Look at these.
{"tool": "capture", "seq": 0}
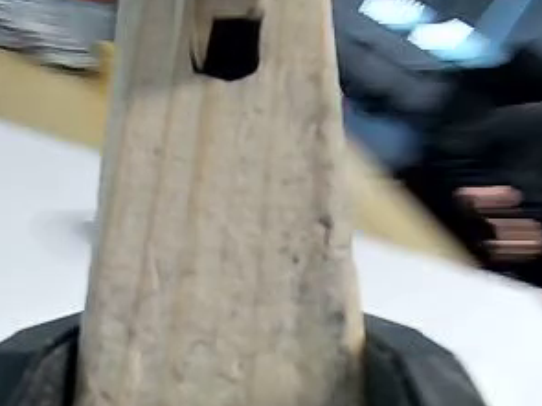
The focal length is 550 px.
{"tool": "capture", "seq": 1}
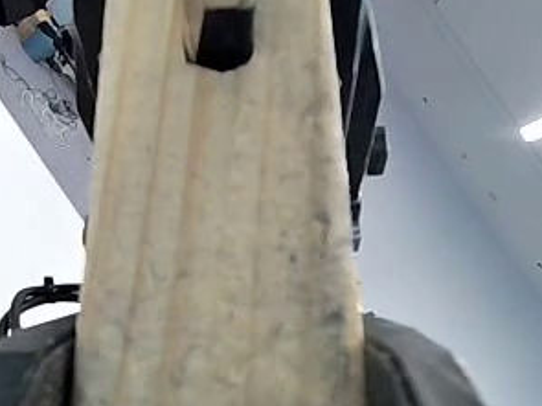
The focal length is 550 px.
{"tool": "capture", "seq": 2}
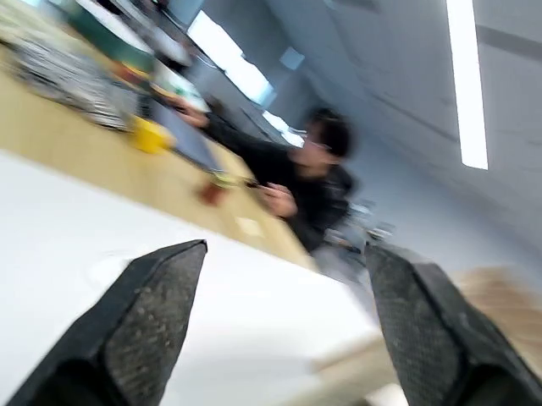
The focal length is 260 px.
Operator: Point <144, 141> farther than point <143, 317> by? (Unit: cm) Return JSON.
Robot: {"estimate_cm": 48.4}
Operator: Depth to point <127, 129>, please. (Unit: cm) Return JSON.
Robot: {"estimate_cm": 53.9}
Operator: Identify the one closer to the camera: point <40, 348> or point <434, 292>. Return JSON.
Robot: {"estimate": "point <434, 292>"}
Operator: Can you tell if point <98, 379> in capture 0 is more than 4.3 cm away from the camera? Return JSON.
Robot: {"estimate": true}
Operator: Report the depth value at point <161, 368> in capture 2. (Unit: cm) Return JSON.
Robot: {"estimate_cm": 6.9}
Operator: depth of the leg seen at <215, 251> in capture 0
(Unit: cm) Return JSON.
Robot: {"estimate_cm": 8.2}
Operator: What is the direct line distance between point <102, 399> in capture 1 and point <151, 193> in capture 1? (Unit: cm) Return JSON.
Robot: {"estimate_cm": 3.2}
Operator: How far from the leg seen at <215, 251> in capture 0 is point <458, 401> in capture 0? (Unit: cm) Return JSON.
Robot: {"estimate_cm": 3.7}
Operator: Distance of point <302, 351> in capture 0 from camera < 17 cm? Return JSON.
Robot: {"estimate": true}
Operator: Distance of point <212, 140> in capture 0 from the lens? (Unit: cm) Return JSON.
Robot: {"estimate_cm": 9.0}
